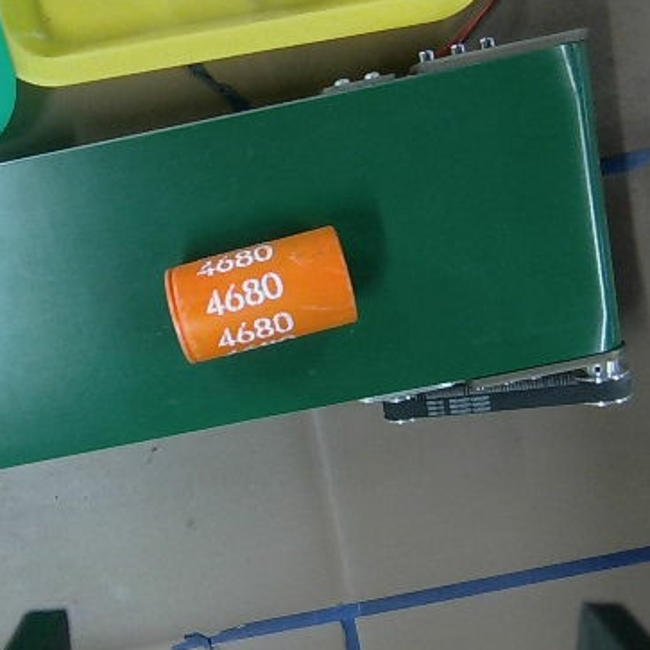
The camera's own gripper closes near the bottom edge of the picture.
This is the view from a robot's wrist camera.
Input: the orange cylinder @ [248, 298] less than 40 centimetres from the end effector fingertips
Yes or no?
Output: yes
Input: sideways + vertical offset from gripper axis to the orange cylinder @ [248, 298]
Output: 1.7 centimetres to the left, 5.1 centimetres up
